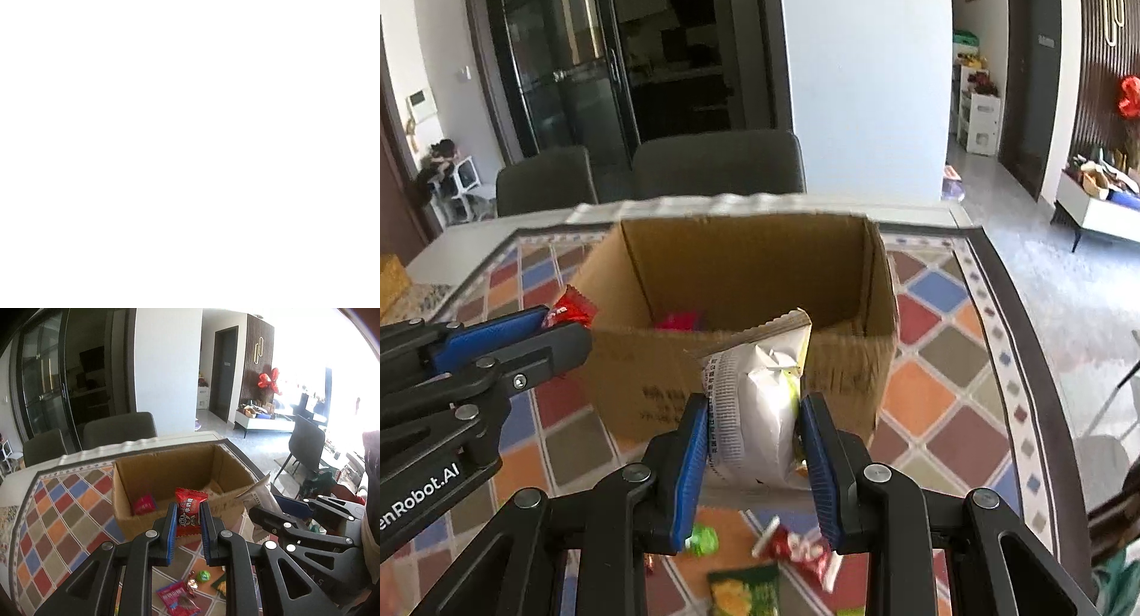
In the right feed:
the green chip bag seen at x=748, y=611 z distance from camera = 0.191 meters
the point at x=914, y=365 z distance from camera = 0.351 meters
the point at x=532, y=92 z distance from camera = 1.396 meters
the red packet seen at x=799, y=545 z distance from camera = 0.221 meters
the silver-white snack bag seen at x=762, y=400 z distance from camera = 0.104 meters
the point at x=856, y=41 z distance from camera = 1.000 meters
